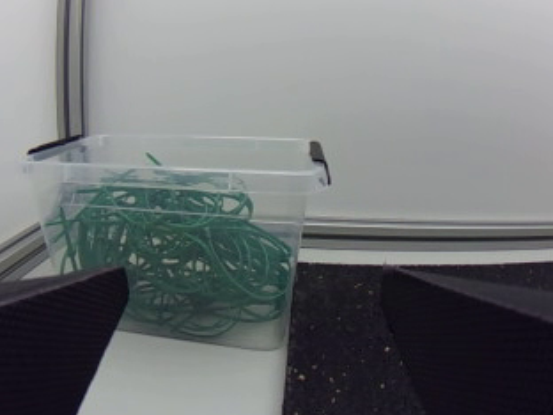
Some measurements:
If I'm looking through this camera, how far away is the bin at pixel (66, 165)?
12.2 inches
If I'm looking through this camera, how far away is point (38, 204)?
13.2 inches
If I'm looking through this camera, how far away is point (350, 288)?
18.2 inches
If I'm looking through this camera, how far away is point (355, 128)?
23.8 inches
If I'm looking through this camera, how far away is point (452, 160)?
23.9 inches
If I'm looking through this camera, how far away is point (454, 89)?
22.6 inches
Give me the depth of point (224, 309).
13.9 inches
